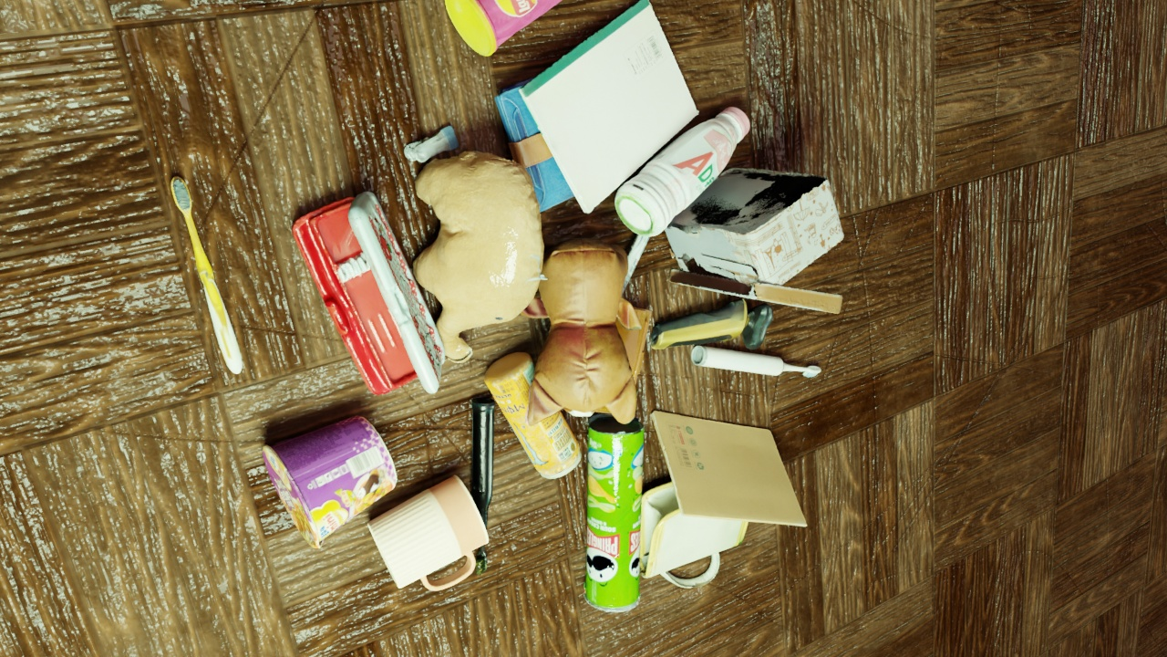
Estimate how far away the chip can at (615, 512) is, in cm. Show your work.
Opposite edges: (610, 414), (605, 612)
Actual size across the view ≈ 24.2 cm
Apparent size = √((610 - 605)² + (612 - 414)²) = 198 px
Focal length ≈ 840 px
Depth = focal length × actual size / apparent size = 840 × 24.2 / 198 = 102.7 cm
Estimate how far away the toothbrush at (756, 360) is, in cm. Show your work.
Opposite edges: (690, 354), (820, 372)
Actual size across the view ≈ 17.5 cm
Apparent size = √((820 - 690)² + (372 - 354)²) = 131 px
Depth = focal length × actual size / apparent size = 840 × 17.5 / 131 = 112.2 cm
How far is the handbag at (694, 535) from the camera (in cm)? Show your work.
Opposite edges: (641, 524), (748, 524)
Actual size across the view ≈ 14.3 cm
Apparent size = 748 - 641 = 107 px
Depth = focal length × actual size / apparent size = 840 × 14.3 / 107 = 112.3 cm
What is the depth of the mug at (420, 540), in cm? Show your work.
Opposite edges: (384, 563), (480, 515)
Actual size across the view ≈ 11.7 cm
Apparent size = √((480 - 384)² + (563 - 515)²) = 107 px
Depth = focal length × actual size / apparent size = 840 × 11.7 / 107 = 91.9 cm
